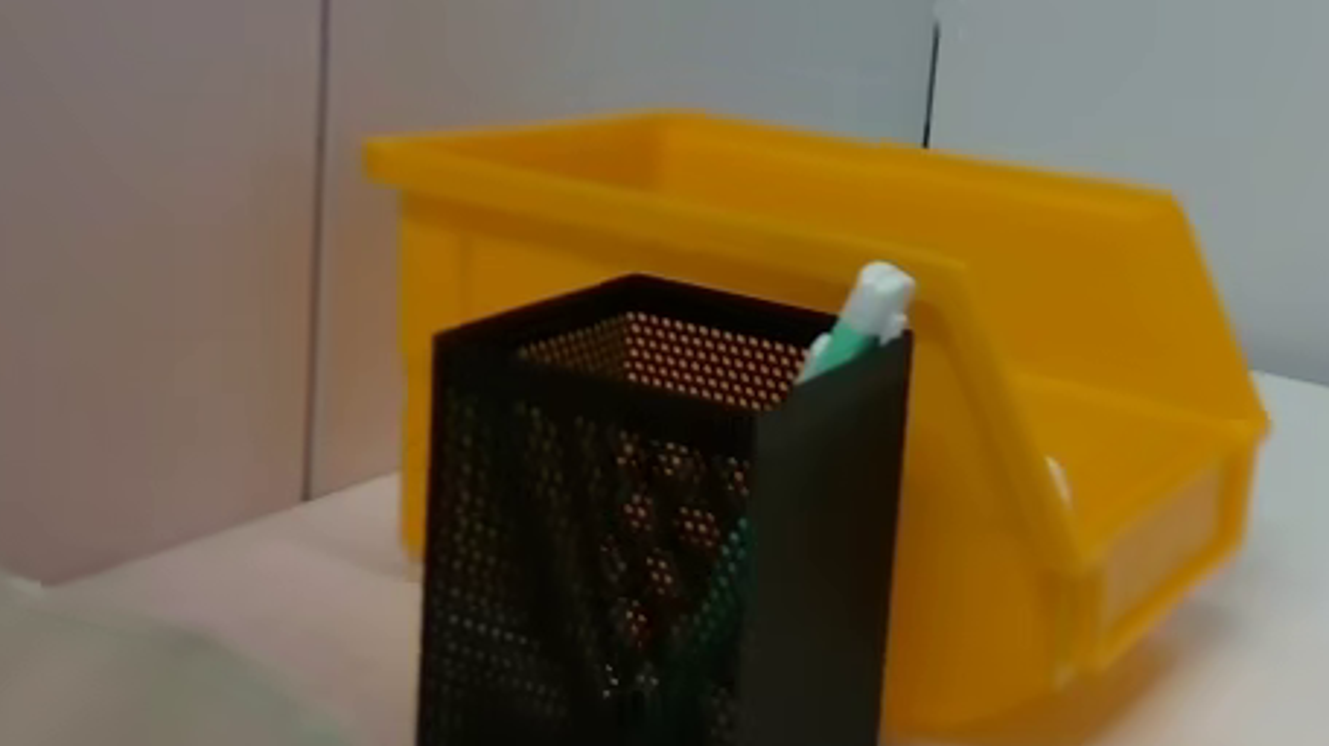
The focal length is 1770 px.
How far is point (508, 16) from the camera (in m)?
0.59
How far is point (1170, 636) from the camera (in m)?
0.51
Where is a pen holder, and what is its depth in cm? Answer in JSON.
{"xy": [663, 520], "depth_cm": 32.3}
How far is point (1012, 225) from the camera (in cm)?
52.7
